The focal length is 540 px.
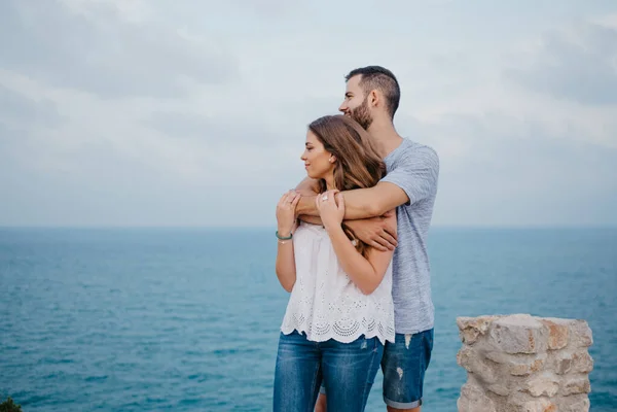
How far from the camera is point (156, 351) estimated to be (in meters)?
40.8

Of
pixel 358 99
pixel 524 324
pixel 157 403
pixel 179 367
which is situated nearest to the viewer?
pixel 358 99

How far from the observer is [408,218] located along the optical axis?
255cm

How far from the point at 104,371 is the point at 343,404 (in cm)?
3810

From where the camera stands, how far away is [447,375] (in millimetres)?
31969

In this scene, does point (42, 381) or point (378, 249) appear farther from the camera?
point (42, 381)

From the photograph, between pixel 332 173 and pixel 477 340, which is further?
pixel 477 340

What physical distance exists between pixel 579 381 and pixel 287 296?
59.2 meters

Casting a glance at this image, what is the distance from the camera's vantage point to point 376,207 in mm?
2240

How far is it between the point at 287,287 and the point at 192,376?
35.3 meters

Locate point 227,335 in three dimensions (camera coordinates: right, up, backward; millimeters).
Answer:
(-6803, -10875, -45469)

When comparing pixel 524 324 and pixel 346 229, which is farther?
pixel 524 324

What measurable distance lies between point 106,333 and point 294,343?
46.7m

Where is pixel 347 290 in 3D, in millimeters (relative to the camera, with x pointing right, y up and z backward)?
(164, -361, -2293)

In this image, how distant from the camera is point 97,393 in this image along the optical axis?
31.8 m

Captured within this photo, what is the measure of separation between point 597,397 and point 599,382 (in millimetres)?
2866

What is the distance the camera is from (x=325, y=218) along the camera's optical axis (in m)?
2.25

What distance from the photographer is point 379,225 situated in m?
2.31

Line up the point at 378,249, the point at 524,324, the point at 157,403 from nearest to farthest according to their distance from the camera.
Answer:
the point at 378,249 → the point at 524,324 → the point at 157,403

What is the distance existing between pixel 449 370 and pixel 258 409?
11.8 meters

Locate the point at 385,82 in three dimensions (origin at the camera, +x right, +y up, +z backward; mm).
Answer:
(394, 632, -2775)

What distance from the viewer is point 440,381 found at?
3098 cm

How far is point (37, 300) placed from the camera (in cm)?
5716
